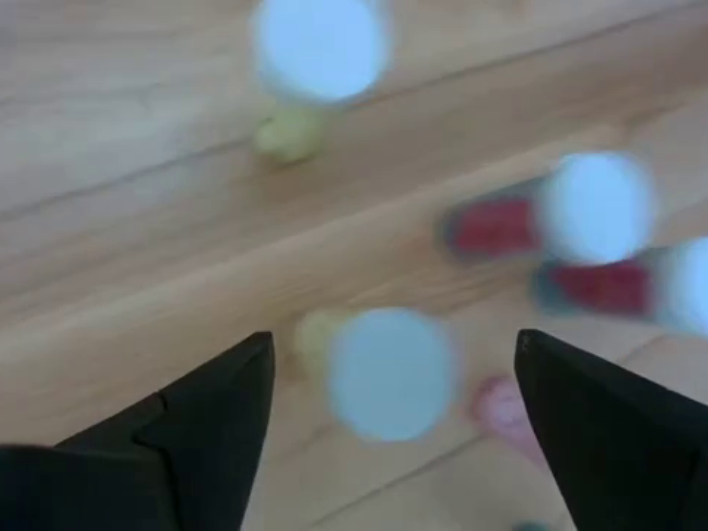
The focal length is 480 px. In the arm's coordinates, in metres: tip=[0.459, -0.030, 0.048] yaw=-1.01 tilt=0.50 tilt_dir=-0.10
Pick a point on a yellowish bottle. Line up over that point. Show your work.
Yellowish bottle: at (385, 373)
Spot straight below the gripper: (395, 353)
Offset right in the picture ~ -0.008 m
Offset up in the picture ~ -0.002 m
Picture right, in the arm's axes = (cos(yaw), sin(yaw)) = (cos(-1.01), sin(-1.01)) = (0.532, -0.847)
Picture up, in the arm's axes = (-sin(yaw), cos(yaw)) = (0.847, 0.532)
Move = offset right * picture right + offset up * picture up = -0.008 * (0.532, -0.847) + (-0.002) * (0.847, 0.532) = (-0.006, 0.006) m
New position = tip + move = (0.459, -0.030) + (-0.006, 0.006) = (0.453, -0.024) m
Distance to move = sqrt((-0.006)**2 + 0.006**2) = 0.008 m
Lined up to begin with (within 0.02 m)? 0.008 < 0.02, so yes
